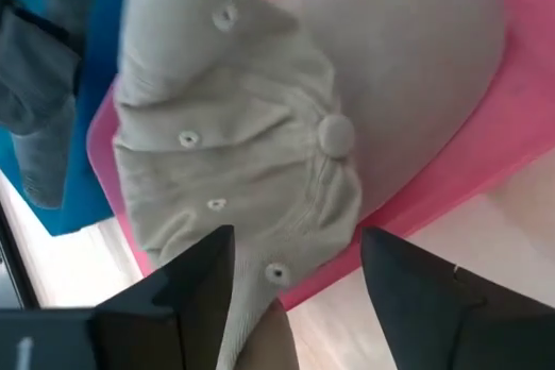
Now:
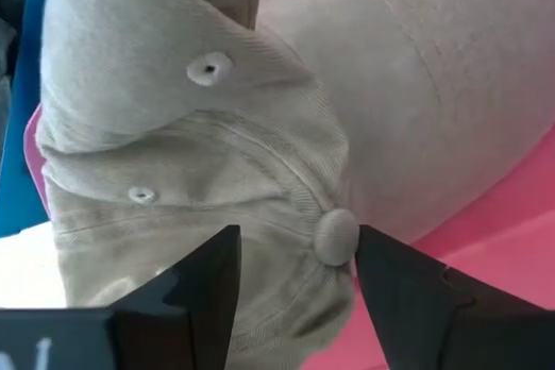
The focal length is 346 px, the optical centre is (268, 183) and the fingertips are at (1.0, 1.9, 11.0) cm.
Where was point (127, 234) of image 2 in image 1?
[178, 184]
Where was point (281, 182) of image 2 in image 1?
[288, 103]
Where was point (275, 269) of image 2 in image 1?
[298, 182]
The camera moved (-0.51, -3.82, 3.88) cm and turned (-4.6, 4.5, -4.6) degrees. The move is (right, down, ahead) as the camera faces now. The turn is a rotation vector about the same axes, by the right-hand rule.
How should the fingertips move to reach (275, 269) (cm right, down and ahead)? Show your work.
In image 1: (298, 182)
Lens distortion: small
With the camera's turn undone = (298, 182) rotated by (4.6, -4.5, 4.6) degrees = (272, 156)
Parallax in y = 156 − 269 = -113 px
Pixels from centre = 156 − 183 = -27 px
Depth = (focal length × move down − pixels from centre × move ahead) / parallax = (346 × (-3.82) − (-27) × 3.88) / (-113) = (-1321.72 − (-104.76)) / (-113) = -1216.96 / (-113) = 10.8 cm
Right of the camera = (x − centre x) × depth / focal length = (275 − 268) × 10.8 / 346 = 0.2 cm
Down from the camera = (y − centre y) × depth / focal length = (269 − 183) × 10.8 / 346 = 2.7 cm
From the fingertips = (right, down, depth) − fingertips = (0.2, 2.7, 10.8) − (1.0, 1.9, 11.0) = (-0.8, 0.8, -0.2) cm
Would closing now pinch that exact spot? yes
